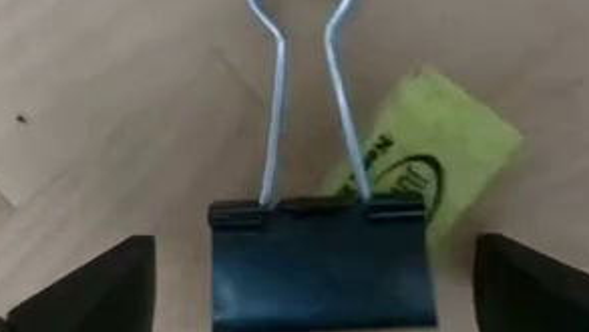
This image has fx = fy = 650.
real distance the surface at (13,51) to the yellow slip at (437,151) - 2.7 in
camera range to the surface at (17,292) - 4.5 in
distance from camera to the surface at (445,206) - 4.0 in
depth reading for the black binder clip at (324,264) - 3.8 in
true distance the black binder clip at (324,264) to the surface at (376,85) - 1.1 in
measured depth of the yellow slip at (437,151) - 4.0 in
